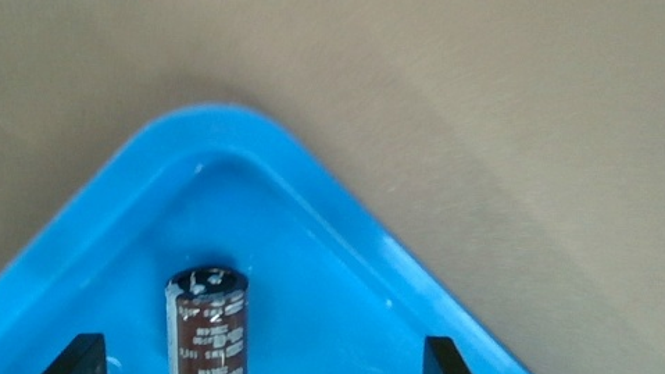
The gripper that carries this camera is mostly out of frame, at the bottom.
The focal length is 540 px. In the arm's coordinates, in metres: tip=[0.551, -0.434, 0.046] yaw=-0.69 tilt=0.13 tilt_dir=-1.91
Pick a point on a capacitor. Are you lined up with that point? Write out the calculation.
Capacitor: pixel (206, 298)
Going straight down, the gripper lands at: (266, 296)
Gap right in the picture ≈ -0.019 m
Gap up in the picture ≈ 0.014 m
Picture right, in the arm's axes = (cos(yaw), sin(yaw)) = (cos(-0.69), sin(-0.69)) = (0.771, -0.637)
Picture up, in the arm's axes = (-sin(yaw), cos(yaw)) = (0.637, 0.771)
Move = gap right * picture right + gap up * picture up = -0.019 * (0.771, -0.637) + 0.014 * (0.637, 0.771) = (-0.006, 0.023) m
Goal = tip + move = (0.551, -0.434) + (-0.006, 0.023) = (0.545, -0.411) m
Length of the move = sqrt((-0.006)^2 + 0.023^2) = 0.024 m
Lined up (within 0.02 m)? 0.024 >= 0.02, so no
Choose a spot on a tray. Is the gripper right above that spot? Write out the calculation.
Tray: pixel (213, 184)
Going straight down, the gripper lands at: (266, 296)
Gap right in the picture ≈ -0.018 m
Gap up in the picture ≈ 0.046 m
Picture right, in the arm's axes = (cos(yaw), sin(yaw)) = (cos(-0.69), sin(-0.69)) = (0.771, -0.637)
Picture up, in the arm's axes = (-sin(yaw), cos(yaw)) = (0.637, 0.771)
Move = gap right * picture right + gap up * picture up = -0.018 * (0.771, -0.637) + 0.046 * (0.637, 0.771) = (0.015, 0.047) m
Goal = tip + move = (0.551, -0.434) + (0.015, 0.047) = (0.566, -0.387) m
Length of the move = sqrt(0.015^2 + 0.047^2) = 0.049 m
Lined up (within 0.02 m)? 0.049 >= 0.02, so no
